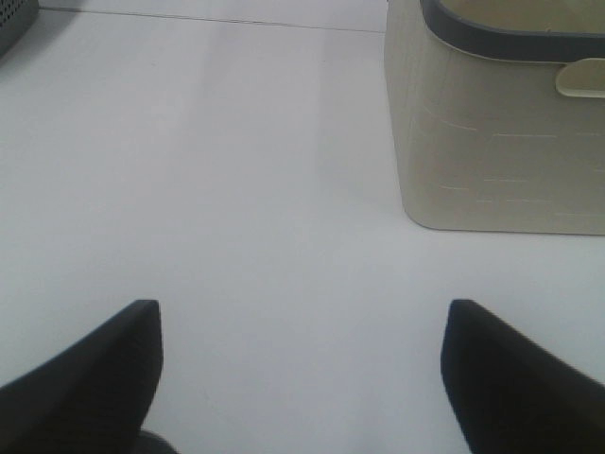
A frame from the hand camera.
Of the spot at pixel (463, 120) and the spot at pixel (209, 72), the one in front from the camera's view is the spot at pixel (463, 120).
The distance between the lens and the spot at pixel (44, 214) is 45 centimeters.
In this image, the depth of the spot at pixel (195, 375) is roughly 35 centimeters.
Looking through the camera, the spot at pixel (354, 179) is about 48 centimeters away.
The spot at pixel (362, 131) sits 53 centimeters from the camera.
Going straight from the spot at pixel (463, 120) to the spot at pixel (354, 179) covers 16 centimeters.
